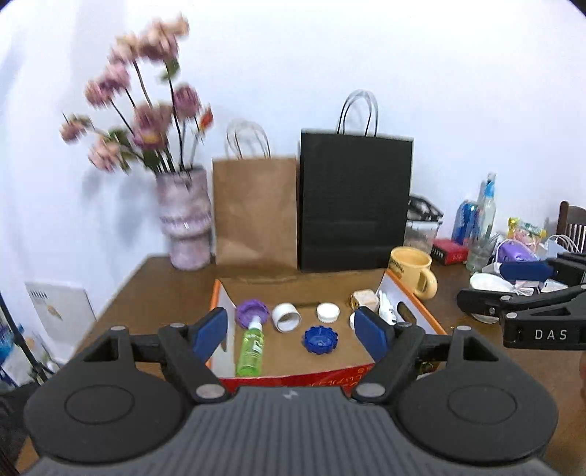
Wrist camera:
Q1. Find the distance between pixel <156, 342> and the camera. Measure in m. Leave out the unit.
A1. 0.089

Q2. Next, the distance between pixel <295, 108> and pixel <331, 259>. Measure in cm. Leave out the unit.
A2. 38.2

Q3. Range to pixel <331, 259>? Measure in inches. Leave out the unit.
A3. 25.6

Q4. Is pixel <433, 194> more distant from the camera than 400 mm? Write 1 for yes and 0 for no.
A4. 1

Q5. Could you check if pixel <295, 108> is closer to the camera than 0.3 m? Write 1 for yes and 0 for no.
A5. 0

